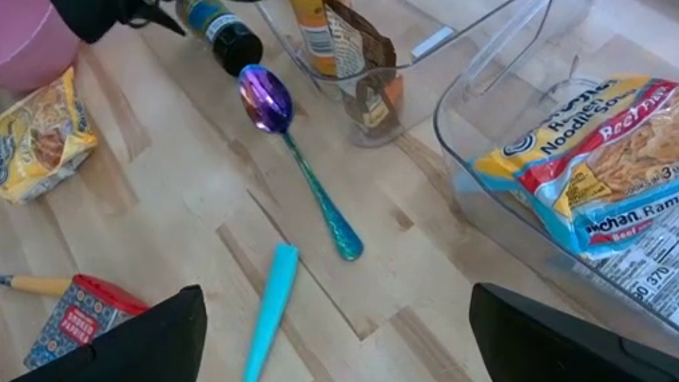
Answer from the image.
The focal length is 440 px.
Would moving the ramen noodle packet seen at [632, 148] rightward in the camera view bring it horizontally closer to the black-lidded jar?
no
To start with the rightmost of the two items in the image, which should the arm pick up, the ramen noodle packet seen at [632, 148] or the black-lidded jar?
the ramen noodle packet
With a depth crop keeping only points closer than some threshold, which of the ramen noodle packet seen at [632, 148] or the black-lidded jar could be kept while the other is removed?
the ramen noodle packet
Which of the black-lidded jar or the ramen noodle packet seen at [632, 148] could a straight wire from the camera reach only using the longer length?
the black-lidded jar
